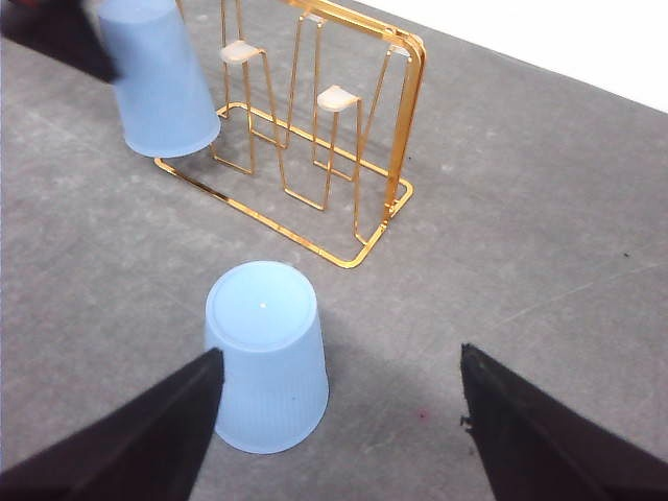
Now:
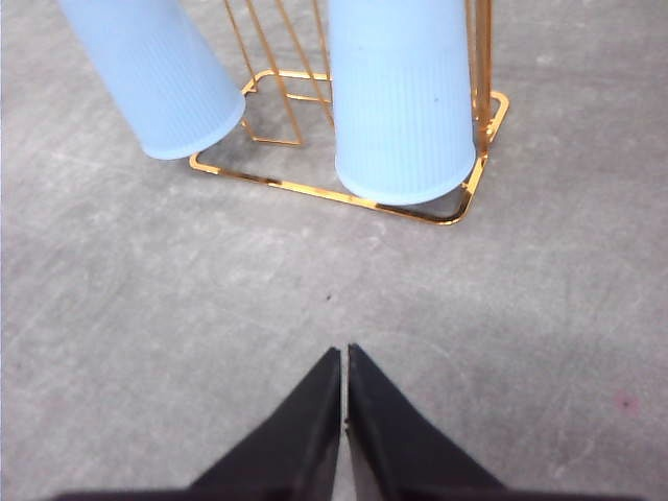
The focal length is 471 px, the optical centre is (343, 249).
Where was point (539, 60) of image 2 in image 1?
[443, 167]
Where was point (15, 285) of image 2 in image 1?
out of view
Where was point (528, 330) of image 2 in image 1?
[376, 354]
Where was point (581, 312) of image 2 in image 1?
[414, 351]
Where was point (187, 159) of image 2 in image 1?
[155, 157]
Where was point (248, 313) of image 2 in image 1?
[177, 295]
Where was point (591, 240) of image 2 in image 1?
[435, 305]
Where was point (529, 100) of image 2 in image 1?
[427, 195]
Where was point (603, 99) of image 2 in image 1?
[475, 210]
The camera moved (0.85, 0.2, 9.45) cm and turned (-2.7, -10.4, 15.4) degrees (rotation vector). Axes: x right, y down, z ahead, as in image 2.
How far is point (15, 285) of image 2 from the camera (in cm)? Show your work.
In image 1: out of view, so can't triangulate
Estimated depth ~ 34.8 cm
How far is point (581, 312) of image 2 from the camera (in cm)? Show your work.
In image 1: (414, 351)
Lens distortion: small
With the camera's turn undone = (414, 351) rotated by (2.7, 10.4, -15.4) degrees = (526, 298)
Shift in x = 526 - 581 = -55 px
Pixels from centre = 526 - 343 = 183 px
Depth = (focal length * move right - pixels from centre * move ahead) / shift = (471 * 0.85 - 183 * 9.45) / (-55) = (400.35 - 1729.35) / (-55) = -1329 / (-55) = 24.2 cm
